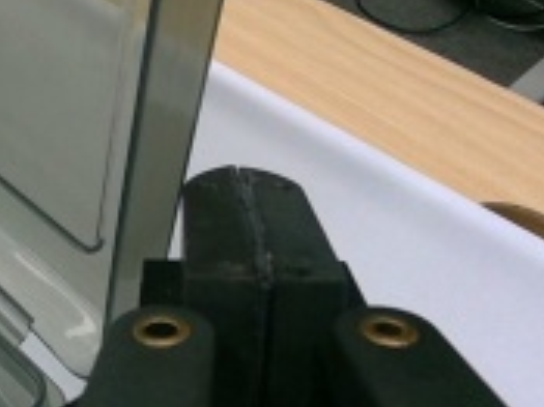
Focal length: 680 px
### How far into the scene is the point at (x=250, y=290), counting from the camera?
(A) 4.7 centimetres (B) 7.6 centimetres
(B)

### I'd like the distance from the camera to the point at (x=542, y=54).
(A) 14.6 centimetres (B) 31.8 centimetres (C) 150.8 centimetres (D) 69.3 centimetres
(C)

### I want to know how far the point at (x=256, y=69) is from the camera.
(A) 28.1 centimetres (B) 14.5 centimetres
(A)

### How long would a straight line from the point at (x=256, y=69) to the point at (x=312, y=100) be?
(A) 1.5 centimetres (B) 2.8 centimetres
(B)

